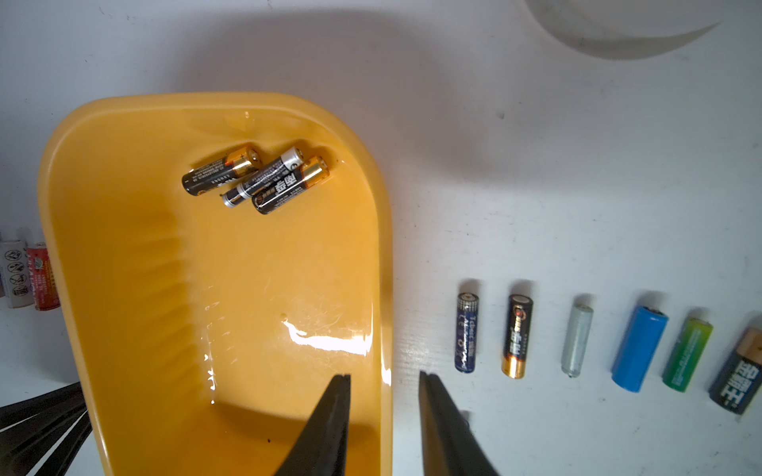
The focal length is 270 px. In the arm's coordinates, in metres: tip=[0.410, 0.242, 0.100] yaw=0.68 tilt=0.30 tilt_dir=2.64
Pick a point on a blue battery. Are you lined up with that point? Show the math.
Blue battery: pixel (649, 321)
Where the gripper would land: (388, 348)
Gap right in the picture ~ 0.148 m
Gap up in the picture ~ -0.006 m (measured parallel to the ground, though from here the point appears above the landing spot)
Picture right, in the arm's axes = (cos(yaw), sin(yaw)) = (cos(0.68), sin(0.68)) = (0.778, 0.629)
Picture up, in the arm's axes = (-sin(yaw), cos(yaw)) = (-0.629, 0.778)
Move = gap right * picture right + gap up * picture up = 0.148 * (0.778, 0.629) + (-0.006) * (-0.629, 0.778) = (0.119, 0.088) m
Target = tip + move = (0.410, 0.242) + (0.119, 0.088) = (0.529, 0.330) m
Length of the move = sqrt(0.119**2 + 0.088**2) = 0.148 m
Lined up (within 0.02 m)? 0.148 >= 0.02, so no
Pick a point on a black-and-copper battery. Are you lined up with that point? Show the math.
Black-and-copper battery: pixel (520, 303)
Where the gripper would land: (388, 348)
Gap right in the picture ~ 0.075 m
Gap up in the picture ~ 0.001 m
Picture right, in the arm's axes = (cos(yaw), sin(yaw)) = (cos(0.68), sin(0.68)) = (0.778, 0.629)
Picture up, in the arm's axes = (-sin(yaw), cos(yaw)) = (-0.629, 0.778)
Move = gap right * picture right + gap up * picture up = 0.075 * (0.778, 0.629) + 0.001 * (-0.629, 0.778) = (0.058, 0.048) m
Target = tip + move = (0.410, 0.242) + (0.058, 0.048) = (0.468, 0.290) m
Length of the move = sqrt(0.058**2 + 0.048**2) = 0.075 m
Lined up (within 0.02 m)? 0.075 >= 0.02, so no
